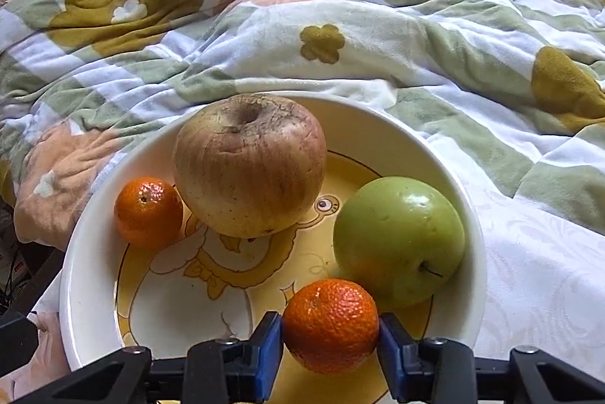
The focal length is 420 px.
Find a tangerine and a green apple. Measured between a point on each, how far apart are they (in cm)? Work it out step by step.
Tangerine: pixel (331, 317), depth: about 12.5 cm
Green apple: pixel (397, 230), depth: about 15.7 cm
Gap in the image plane: about 3.6 cm
Depth gap = 15.7 - 12.5 = 3.2 cm
Total distance = sqrt(gap in the image plane^2 + depth gap^2) = sqrt(3.6^2 + 3.2^2) = 4.8 cm
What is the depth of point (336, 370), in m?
0.130
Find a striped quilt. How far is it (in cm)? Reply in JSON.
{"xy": [582, 95], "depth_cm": 45.7}
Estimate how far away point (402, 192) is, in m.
0.162
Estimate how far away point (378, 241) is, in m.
0.159
